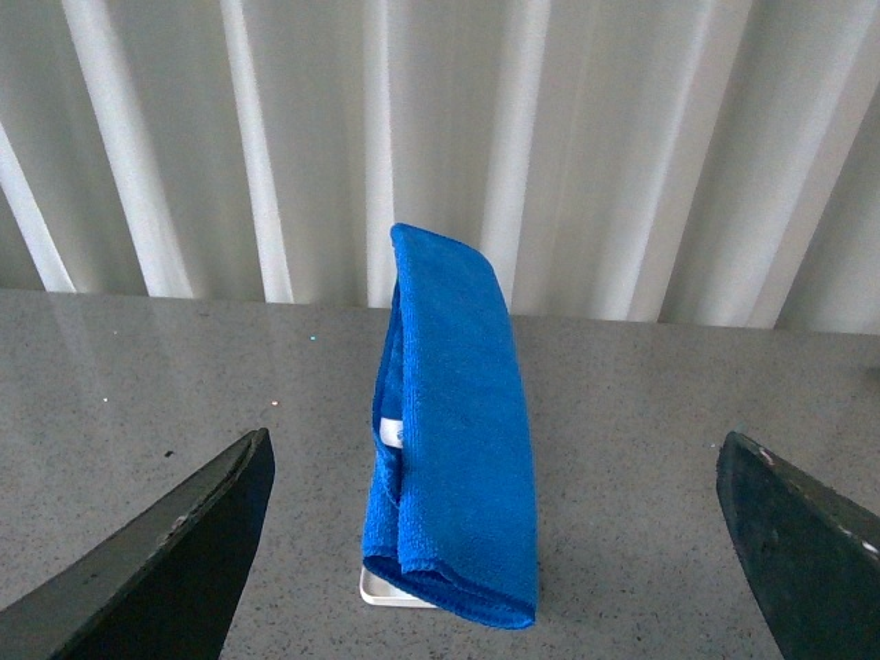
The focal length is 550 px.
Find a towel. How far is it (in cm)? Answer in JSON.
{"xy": [454, 440], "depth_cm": 31.3}
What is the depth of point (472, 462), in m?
0.307
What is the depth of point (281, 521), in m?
0.416
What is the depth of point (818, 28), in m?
0.537
